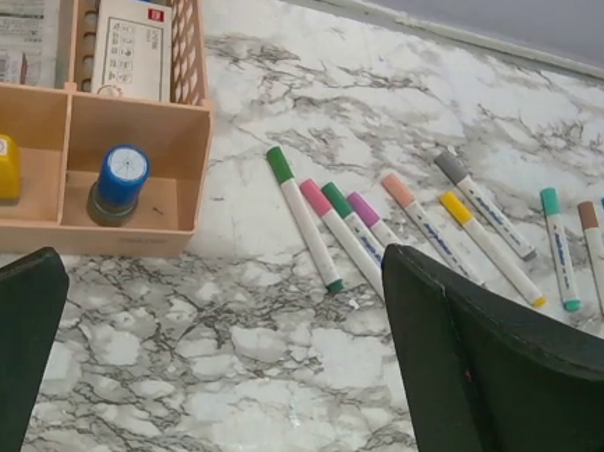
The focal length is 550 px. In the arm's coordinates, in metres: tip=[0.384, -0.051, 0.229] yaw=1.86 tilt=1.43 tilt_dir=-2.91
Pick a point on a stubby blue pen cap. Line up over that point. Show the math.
Stubby blue pen cap: pixel (124, 168)
Going straight down, the gripper lands at: (113, 401)
Error right in the image: about -0.016 m (measured in the arm's xy plane; from this camera angle, the point appears right of the landing spot)
Error up in the image: about 0.117 m
Image right, in the arm's axes = (cos(yaw), sin(yaw)) = (cos(1.86), sin(1.86)) = (-0.285, 0.958)
Image up, in the arm's axes = (-sin(yaw), cos(yaw)) = (-0.958, -0.285)
Move = error right * image right + error up * image up = -0.016 * (-0.285, 0.958) + 0.117 * (-0.958, -0.285) = (-0.108, -0.049) m
Goal = tip + move = (0.384, -0.051) + (-0.108, -0.049) = (0.276, -0.100) m
Length of the move = sqrt((-0.108)^2 + (-0.049)^2) = 0.119 m
Lined up before the move (within 0.02 m)? 0.119 >= 0.02, so no
